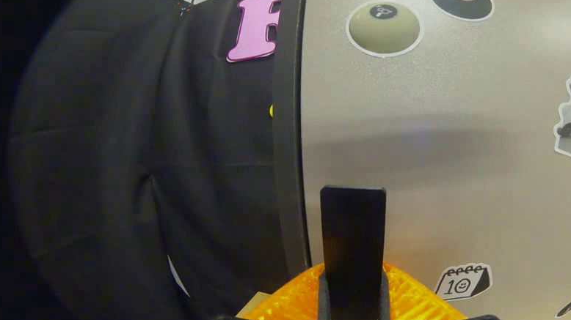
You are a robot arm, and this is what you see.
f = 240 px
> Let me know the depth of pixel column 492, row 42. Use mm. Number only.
80
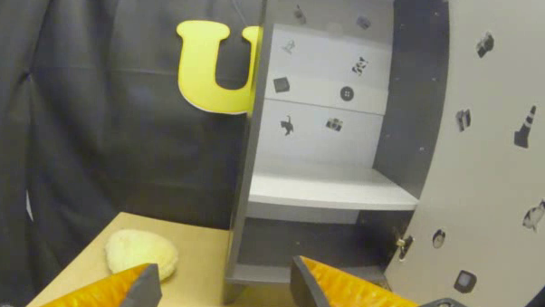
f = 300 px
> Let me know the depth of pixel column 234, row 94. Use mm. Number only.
817
